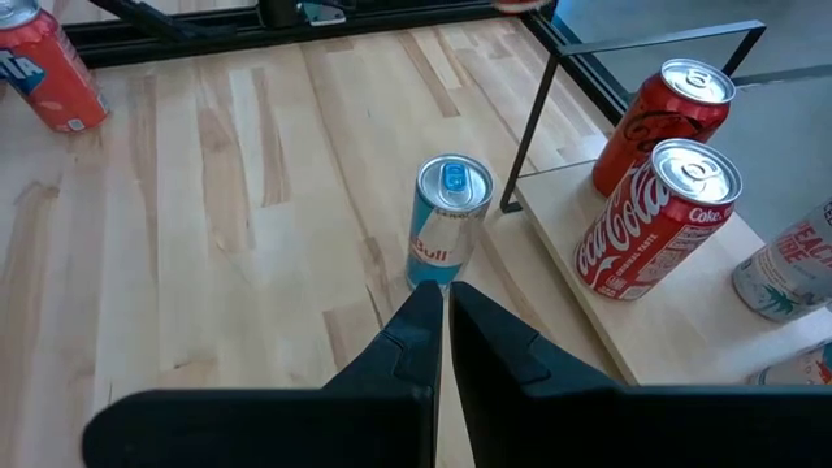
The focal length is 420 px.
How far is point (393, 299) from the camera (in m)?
0.38
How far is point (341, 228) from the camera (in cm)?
41.8
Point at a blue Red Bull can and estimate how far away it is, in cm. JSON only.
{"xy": [455, 186], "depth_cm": 28.3}
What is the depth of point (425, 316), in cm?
8.2
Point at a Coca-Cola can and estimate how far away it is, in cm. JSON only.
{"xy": [668, 208], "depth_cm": 25.2}
